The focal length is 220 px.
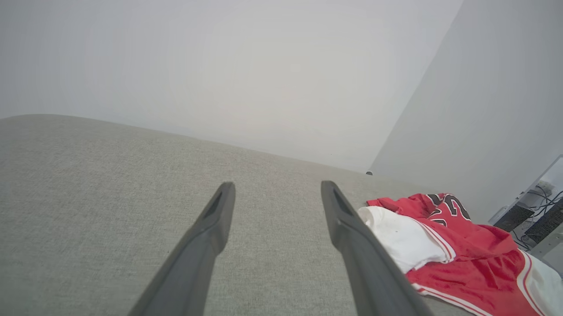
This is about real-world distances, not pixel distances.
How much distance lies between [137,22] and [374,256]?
0.647m

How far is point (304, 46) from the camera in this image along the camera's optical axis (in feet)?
1.859

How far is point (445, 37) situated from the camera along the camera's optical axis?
24.24 inches

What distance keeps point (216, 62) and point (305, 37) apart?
23.9 cm

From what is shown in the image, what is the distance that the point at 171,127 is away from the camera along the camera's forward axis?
2.053ft

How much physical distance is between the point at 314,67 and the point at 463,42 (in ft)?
1.585

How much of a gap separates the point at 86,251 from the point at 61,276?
0.025 meters

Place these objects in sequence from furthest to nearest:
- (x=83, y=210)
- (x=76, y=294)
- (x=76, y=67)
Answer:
(x=76, y=67), (x=83, y=210), (x=76, y=294)

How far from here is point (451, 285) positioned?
0.881 ft

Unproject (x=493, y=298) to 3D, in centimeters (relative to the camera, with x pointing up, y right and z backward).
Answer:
(-18.7, 27.5, -26.0)

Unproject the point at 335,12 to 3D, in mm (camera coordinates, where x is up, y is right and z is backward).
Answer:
(353, 139, -536)

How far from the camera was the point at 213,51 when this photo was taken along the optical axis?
1.782 feet

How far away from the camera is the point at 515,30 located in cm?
63.4

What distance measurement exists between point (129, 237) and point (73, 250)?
0.043m

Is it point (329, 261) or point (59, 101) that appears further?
point (59, 101)

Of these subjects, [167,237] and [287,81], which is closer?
[167,237]

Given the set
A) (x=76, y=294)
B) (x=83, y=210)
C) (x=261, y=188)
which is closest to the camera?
(x=76, y=294)

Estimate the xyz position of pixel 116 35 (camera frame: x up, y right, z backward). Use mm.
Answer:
(279, -384, -495)

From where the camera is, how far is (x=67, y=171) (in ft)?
0.838

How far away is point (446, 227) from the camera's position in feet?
0.960

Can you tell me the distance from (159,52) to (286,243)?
0.542 meters

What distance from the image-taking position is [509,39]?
65.1 centimetres

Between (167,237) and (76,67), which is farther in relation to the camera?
(76,67)
